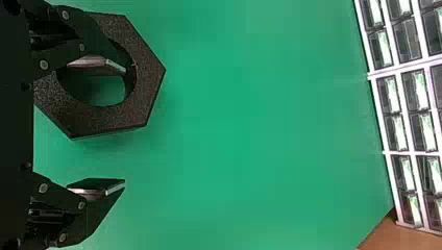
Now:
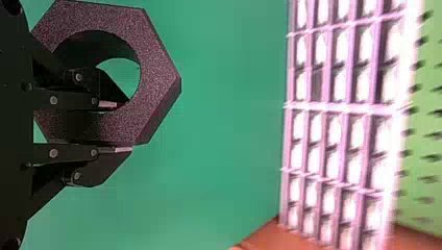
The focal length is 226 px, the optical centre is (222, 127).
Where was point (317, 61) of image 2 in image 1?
[400, 13]
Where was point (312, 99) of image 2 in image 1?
[401, 61]
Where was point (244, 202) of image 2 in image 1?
[350, 198]
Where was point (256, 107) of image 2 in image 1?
[337, 86]
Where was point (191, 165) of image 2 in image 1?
[284, 161]
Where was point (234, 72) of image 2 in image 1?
[304, 50]
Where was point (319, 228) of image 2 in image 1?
out of view
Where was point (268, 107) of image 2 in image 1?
[349, 84]
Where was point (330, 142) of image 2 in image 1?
out of view
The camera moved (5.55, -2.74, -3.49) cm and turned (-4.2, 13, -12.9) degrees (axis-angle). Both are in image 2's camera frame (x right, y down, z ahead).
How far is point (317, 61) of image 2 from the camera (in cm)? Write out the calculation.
In image 1: (400, 13)
Lens distortion: small
Corrected for the turn = (400, 13) rotated by (4.2, -13, 12.9) degrees = (352, 43)
Disparity in x = 352 - 317 = 35 px
Pixels from centre = 352 - 222 = 130 px
Depth = (focal length * move right - pixels from centre * move ahead) / disparity = (226 * 5.55 - 130 * (-3.49)) / 35 = (1254.3 - (-453.7)) / 35 = 1708 / 35 = 48.8 cm
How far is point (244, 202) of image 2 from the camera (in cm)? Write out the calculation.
In image 1: (350, 198)
Lens distortion: small
Corrected for the turn = (350, 198) rotated by (4.2, -13, 12.9) degrees = (273, 193)
Disparity in x = 273 - 244 = 29 px
Pixels from centre = 273 - 222 = 51 px
Depth = (focal length * move right - pixels from centre * move ahead) / disparity = (226 * 5.55 - 51 * (-3.49)) / 29 = (1254.3 - (-177.99)) / 29 = 1432.29 / 29 = 49.4 cm
